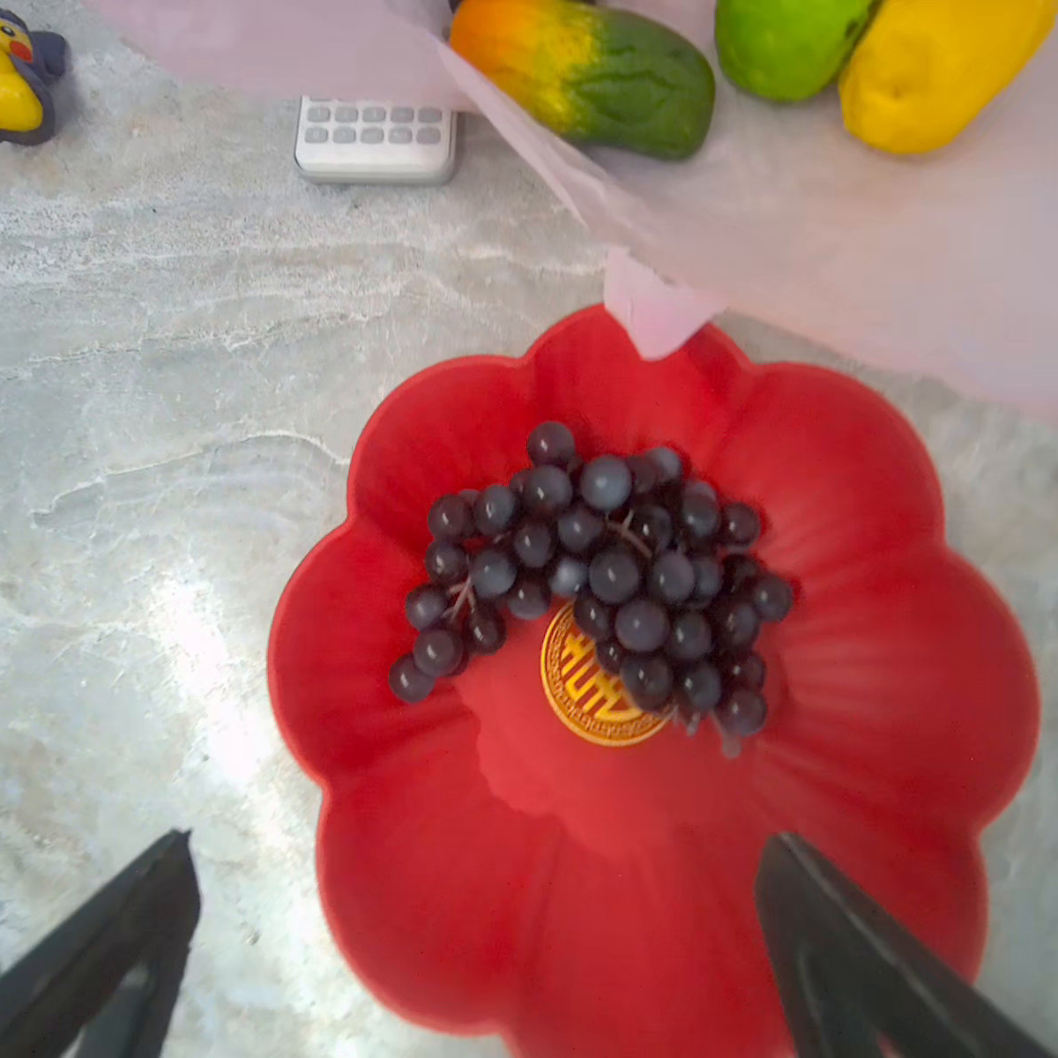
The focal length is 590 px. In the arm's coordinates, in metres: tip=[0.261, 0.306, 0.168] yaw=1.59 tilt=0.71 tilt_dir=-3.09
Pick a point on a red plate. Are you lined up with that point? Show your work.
Red plate: at (539, 865)
Going straight down, the gripper lands at: (482, 758)
Gap right in the picture ~ 0.022 m
Gap up in the picture ~ -0.035 m
Picture right, in the arm's axes = (cos(yaw), sin(yaw)) = (cos(1.59), sin(1.59)) = (-0.019, 1.000)
Picture up, in the arm's axes = (-sin(yaw), cos(yaw)) = (-1.000, -0.019)
Move = gap right * picture right + gap up * picture up = 0.022 * (-0.019, 1.000) + (-0.035) * (-1.000, -0.019) = (0.035, 0.023) m
New position = tip + move = (0.261, 0.306) + (0.035, 0.023) = (0.296, 0.329) m
Distance to move = sqrt(0.035**2 + 0.023**2) = 0.042 m
Lined up (within 0.02 m)? 0.042 >= 0.02, so no
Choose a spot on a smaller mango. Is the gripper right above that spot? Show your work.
Smaller mango: at (939, 56)
Going straight down, the gripper lands at: (482, 758)
Gap right in the picture ~ 0.192 m
Gap up in the picture ~ 0.265 m
Picture right, in the arm's axes = (cos(yaw), sin(yaw)) = (cos(1.59), sin(1.59)) = (-0.019, 1.000)
Picture up, in the arm's axes = (-sin(yaw), cos(yaw)) = (-1.000, -0.019)
Move = gap right * picture right + gap up * picture up = 0.192 * (-0.019, 1.000) + 0.265 * (-1.000, -0.019) = (-0.269, 0.187) m
New position = tip + move = (0.261, 0.306) + (-0.269, 0.187) = (-0.008, 0.493) m
Distance to move = sqrt((-0.269)**2 + 0.187**2) = 0.328 m
Lined up (within 0.02 m)? 0.328 >= 0.02, so no
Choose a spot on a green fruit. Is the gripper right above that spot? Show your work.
Green fruit: at (786, 41)
Going straight down, the gripper lands at: (482, 758)
Gap right in the picture ~ 0.139 m
Gap up in the picture ~ 0.289 m
Picture right, in the arm's axes = (cos(yaw), sin(yaw)) = (cos(1.59), sin(1.59)) = (-0.019, 1.000)
Picture up, in the arm's axes = (-sin(yaw), cos(yaw)) = (-1.000, -0.019)
Move = gap right * picture right + gap up * picture up = 0.139 * (-0.019, 1.000) + 0.289 * (-1.000, -0.019) = (-0.292, 0.134) m
New position = tip + move = (0.261, 0.306) + (-0.292, 0.134) = (-0.031, 0.440) m
Distance to move = sqrt((-0.292)**2 + 0.134**2) = 0.321 m
Lined up (within 0.02 m)? 0.321 >= 0.02, so no
